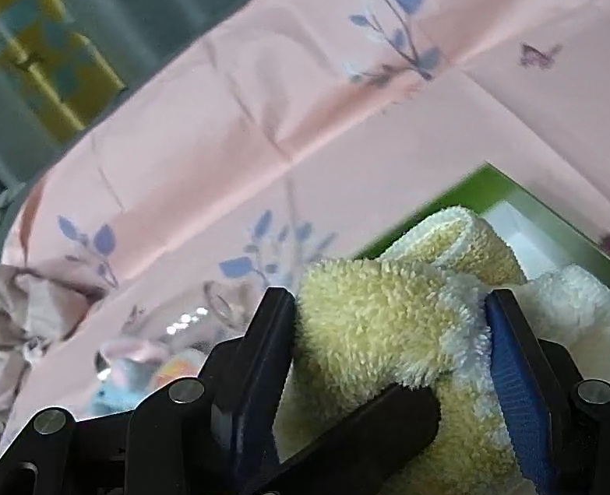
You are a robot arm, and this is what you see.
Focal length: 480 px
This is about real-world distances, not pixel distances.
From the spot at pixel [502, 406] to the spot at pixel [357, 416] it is 3.1 centimeters.
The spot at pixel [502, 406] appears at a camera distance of 9.4 centimeters.
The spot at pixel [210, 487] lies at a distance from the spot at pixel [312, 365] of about 4.3 centimeters.
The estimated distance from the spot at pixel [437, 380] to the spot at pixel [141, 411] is 6.5 centimeters.
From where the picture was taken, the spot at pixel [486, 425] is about 10.0 centimeters away.
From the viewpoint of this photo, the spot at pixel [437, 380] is 10.6 centimeters away.
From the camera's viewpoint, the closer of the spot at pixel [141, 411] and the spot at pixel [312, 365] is the spot at pixel [141, 411].
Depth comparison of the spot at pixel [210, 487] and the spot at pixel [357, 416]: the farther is the spot at pixel [357, 416].
